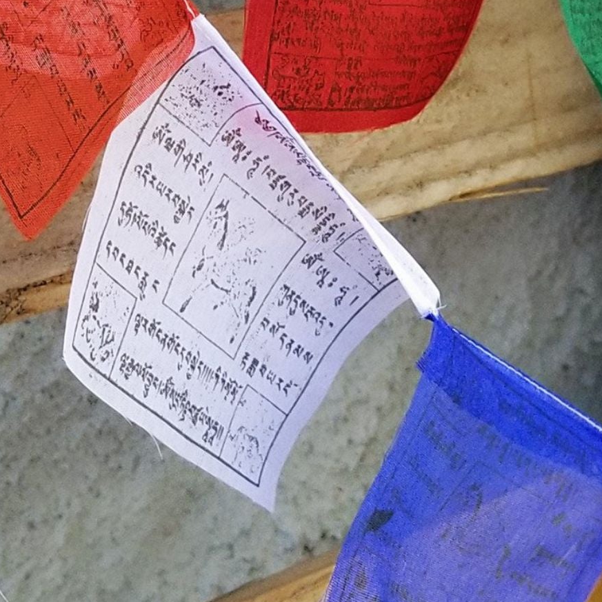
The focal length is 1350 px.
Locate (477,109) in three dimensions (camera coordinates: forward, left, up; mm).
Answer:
(883, -117, 126)

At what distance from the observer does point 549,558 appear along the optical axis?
0.72 m

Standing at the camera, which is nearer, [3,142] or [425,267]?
[3,142]

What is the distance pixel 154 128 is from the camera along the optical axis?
0.59 metres

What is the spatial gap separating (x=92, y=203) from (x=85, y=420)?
42 centimetres

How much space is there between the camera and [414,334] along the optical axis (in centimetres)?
114

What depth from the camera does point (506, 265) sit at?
1.19m

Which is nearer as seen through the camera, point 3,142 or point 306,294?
point 3,142

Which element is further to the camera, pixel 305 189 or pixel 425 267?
pixel 425 267

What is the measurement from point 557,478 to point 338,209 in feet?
0.61

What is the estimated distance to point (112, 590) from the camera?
3.29 ft

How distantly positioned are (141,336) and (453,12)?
293 mm

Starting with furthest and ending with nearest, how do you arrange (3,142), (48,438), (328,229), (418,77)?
(48,438)
(418,77)
(328,229)
(3,142)

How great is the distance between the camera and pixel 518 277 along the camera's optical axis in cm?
121

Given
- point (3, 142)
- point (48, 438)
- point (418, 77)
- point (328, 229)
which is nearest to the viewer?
point (3, 142)

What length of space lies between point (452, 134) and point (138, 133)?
1.09ft

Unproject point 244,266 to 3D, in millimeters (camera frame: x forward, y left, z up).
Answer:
(633, 26, 16)

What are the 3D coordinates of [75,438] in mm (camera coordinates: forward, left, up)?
(971, 157, -95)

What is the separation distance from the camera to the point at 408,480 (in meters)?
0.65

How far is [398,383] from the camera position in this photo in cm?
114

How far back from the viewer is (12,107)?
531 millimetres

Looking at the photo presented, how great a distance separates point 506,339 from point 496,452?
1.78 feet

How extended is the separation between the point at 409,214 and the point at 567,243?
0.79 ft
